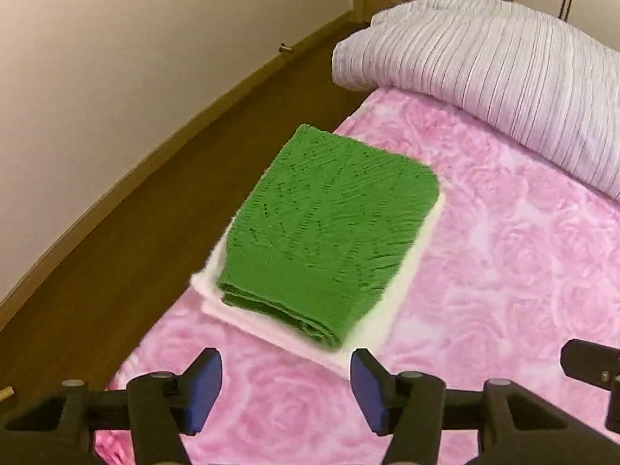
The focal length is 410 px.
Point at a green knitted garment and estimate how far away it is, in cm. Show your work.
Location: (325, 229)
Edges: (251, 193), (394, 273)
Size in the image = √((394 − 251)² + (273 − 193)²) = 164 px
Physical size ≈ 19.7 cm
Distance from the camera = focal length × physical size / size in the image = 410 × 19.7 / 164 = 49.2 cm
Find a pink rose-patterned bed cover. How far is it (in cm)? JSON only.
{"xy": [533, 261], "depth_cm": 51.6}
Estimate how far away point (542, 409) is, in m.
0.076
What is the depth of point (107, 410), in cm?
9.0
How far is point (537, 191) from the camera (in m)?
0.594
